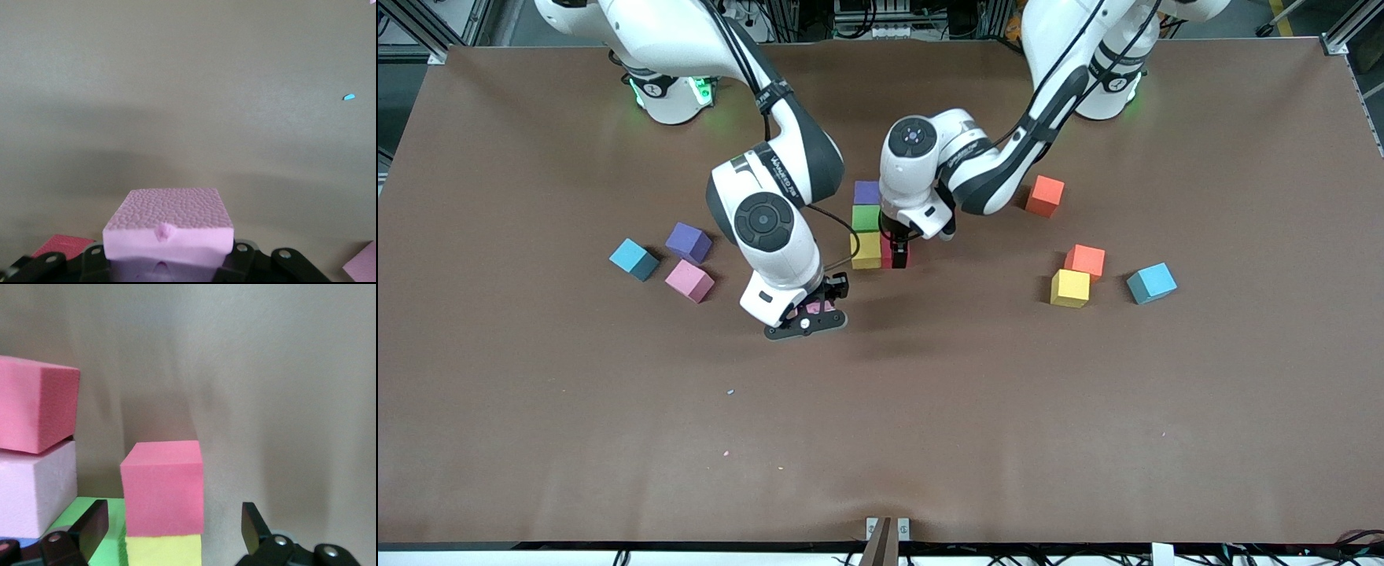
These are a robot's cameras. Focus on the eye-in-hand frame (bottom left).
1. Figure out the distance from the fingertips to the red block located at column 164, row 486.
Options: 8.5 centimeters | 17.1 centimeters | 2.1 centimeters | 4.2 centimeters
2.1 centimeters
